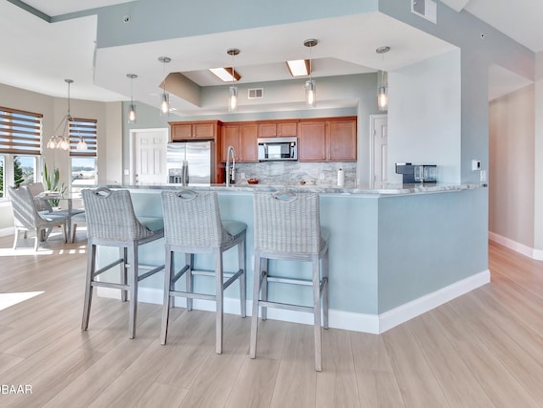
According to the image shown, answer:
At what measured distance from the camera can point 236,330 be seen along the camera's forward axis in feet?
7.64

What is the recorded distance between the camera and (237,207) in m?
2.60

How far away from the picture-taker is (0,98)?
5446 mm

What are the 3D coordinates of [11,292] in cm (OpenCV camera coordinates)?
(-245, 84, 294)

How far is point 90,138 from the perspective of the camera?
22.2ft

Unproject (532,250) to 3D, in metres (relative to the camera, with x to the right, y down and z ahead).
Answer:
(3.39, 0.61, 4.30)

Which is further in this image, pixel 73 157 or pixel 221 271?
pixel 73 157

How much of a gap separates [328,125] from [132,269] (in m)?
4.59

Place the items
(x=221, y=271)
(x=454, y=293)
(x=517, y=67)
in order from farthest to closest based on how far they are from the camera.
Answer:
(x=517, y=67) → (x=454, y=293) → (x=221, y=271)

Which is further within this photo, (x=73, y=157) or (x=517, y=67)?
(x=73, y=157)

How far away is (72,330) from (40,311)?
522 millimetres

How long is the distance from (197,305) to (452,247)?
230cm

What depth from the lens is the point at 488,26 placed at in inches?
129

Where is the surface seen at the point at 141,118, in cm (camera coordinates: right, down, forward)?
(-280, -183, 680)

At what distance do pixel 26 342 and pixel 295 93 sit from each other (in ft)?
16.1

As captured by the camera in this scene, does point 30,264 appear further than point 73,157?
No

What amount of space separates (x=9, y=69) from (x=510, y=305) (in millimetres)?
6883

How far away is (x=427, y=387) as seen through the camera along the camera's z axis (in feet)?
5.61

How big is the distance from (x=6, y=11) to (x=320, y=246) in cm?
368

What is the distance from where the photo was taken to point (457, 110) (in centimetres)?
295

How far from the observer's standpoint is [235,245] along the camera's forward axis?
233 centimetres

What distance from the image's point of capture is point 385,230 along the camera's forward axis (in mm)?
2315

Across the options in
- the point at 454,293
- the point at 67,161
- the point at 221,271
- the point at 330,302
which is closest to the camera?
the point at 221,271
